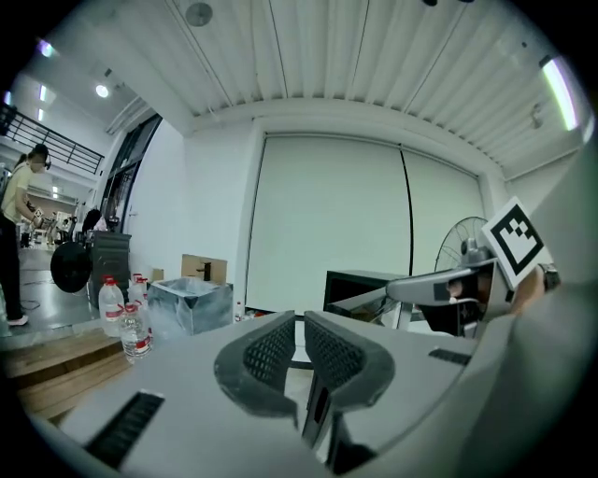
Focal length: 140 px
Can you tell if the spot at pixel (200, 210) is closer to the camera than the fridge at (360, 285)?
nope
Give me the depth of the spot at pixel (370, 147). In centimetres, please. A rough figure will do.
approx. 147 cm
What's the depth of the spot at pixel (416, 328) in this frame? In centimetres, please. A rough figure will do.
approx. 120 cm
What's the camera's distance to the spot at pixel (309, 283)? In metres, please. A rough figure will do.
approx. 1.36 m
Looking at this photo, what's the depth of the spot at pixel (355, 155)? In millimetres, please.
approx. 1473 mm
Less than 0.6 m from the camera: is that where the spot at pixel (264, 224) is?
nope
